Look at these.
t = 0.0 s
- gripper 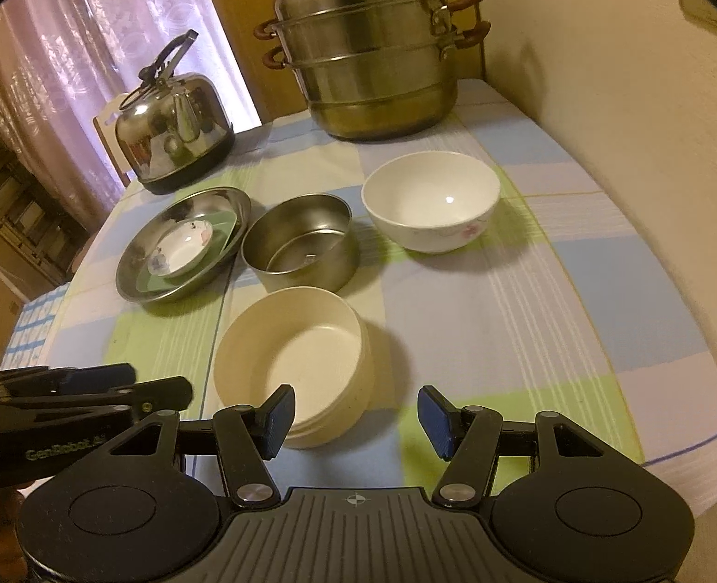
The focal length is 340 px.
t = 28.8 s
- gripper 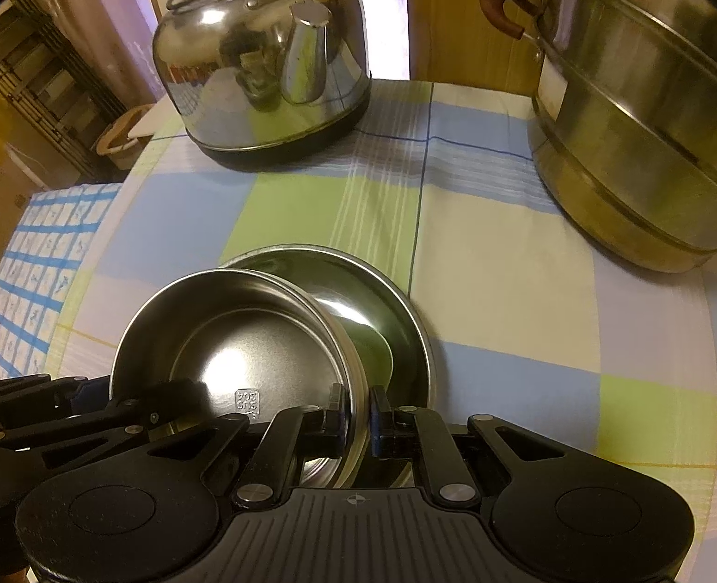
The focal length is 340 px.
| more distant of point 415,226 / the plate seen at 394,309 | point 415,226 |
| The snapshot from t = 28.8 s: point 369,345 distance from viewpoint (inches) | 10 |
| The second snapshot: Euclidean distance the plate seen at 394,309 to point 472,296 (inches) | 3 |
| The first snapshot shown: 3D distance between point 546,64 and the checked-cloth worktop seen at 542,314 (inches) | 15 |
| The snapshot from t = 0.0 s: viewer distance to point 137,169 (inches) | 21 |
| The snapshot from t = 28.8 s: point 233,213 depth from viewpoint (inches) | 13 |
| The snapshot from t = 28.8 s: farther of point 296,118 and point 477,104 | point 477,104 |
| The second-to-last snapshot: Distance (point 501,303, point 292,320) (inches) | 7 |
